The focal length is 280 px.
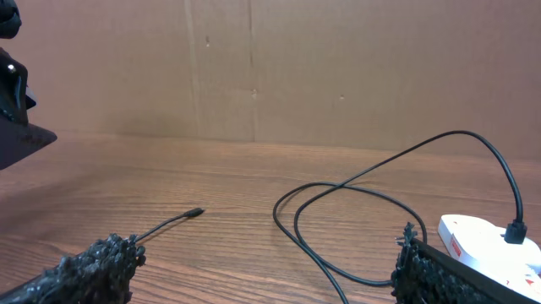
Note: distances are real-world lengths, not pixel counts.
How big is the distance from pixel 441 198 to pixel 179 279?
1.328 feet

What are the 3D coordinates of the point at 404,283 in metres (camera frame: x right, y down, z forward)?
(0.046, 0.045, 0.091)

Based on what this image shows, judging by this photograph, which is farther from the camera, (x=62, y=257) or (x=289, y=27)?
(x=289, y=27)

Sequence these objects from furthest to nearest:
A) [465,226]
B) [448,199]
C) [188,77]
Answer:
1. [188,77]
2. [448,199]
3. [465,226]

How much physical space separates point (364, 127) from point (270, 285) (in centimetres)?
41.5

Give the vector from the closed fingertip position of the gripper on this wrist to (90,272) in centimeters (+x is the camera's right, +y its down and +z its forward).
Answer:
(-4.7, -0.3, -2.3)

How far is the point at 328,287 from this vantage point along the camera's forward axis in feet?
0.966

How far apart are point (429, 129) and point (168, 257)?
54.8cm

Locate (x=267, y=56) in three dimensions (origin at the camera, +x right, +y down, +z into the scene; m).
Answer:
(-0.001, -0.201, 0.584)

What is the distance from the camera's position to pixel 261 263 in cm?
32.7

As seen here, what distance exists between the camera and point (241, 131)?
66.3 cm

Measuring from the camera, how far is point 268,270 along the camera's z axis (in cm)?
31.7

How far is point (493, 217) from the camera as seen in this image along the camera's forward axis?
1.279 feet

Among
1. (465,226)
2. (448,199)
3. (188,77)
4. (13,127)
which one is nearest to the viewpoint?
(13,127)

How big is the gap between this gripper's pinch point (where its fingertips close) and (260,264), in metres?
0.252

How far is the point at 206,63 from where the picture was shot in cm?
61.7

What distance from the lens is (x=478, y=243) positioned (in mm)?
274

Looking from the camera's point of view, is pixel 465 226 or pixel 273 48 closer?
pixel 465 226

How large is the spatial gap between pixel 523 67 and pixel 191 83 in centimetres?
66.4

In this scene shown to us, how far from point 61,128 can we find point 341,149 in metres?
0.773

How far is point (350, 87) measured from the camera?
57.4 centimetres

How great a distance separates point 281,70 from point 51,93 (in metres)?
0.631

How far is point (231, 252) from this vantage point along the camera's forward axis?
34.3 centimetres

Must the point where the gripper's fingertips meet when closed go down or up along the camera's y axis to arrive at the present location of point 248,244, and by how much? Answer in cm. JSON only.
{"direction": "down", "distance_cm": 8.7}

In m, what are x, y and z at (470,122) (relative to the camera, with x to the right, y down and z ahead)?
(0.409, -0.058, 0.550)

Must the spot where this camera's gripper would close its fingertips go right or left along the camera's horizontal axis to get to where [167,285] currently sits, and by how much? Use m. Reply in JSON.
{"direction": "left", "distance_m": 0.111}

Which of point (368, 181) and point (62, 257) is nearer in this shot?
point (62, 257)
